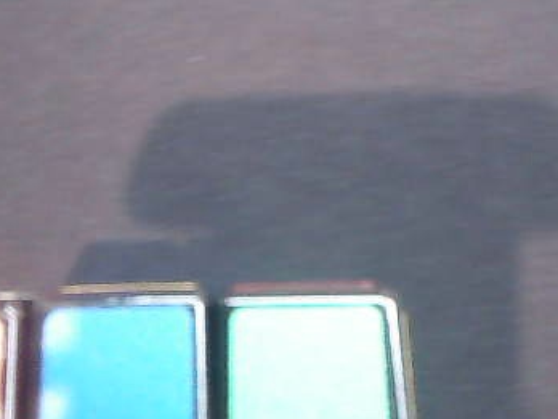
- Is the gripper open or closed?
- I can't tell, because no part that is clearly a gripper's fingers or jaws can be made out in the photo.
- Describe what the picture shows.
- A blurry view of a plain greyish-brown surface with a large dark shadow across it, and metal-rimmed objects with blue and pale green faces along the bottom edge.
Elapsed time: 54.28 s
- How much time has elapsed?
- 54.28 s
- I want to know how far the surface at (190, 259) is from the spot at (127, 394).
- 61mm
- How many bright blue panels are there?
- There is one bright blue panel.
